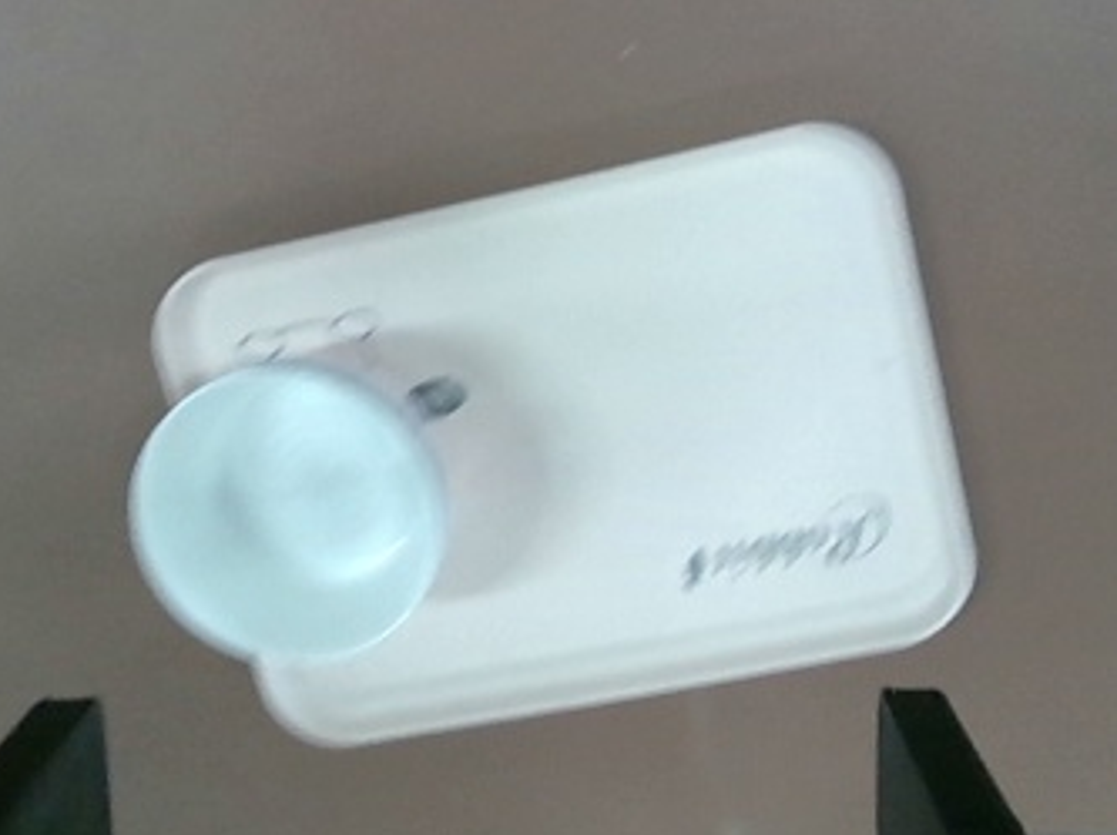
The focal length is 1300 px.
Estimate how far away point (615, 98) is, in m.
0.51
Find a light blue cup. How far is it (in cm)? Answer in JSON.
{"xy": [293, 508], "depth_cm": 53.9}
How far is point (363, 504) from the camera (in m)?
0.53
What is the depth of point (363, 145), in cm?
52.3
